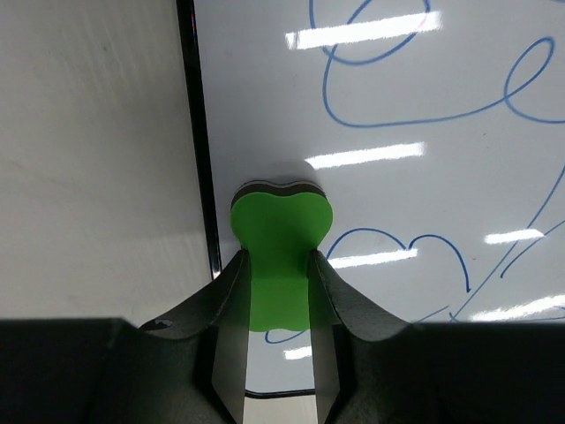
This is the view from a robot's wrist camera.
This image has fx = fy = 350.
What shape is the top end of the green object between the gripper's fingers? It has two rounded lobes with a shallow dip between them, a bit like the end of a cartoon bone.
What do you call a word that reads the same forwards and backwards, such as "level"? It is called a palindrome.
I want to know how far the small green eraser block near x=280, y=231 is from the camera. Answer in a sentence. The camera is 14.0 cm from the small green eraser block near x=280, y=231.
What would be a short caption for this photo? Gripper over a green eraser on a scribbled whiteboard
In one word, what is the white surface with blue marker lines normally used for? Writing
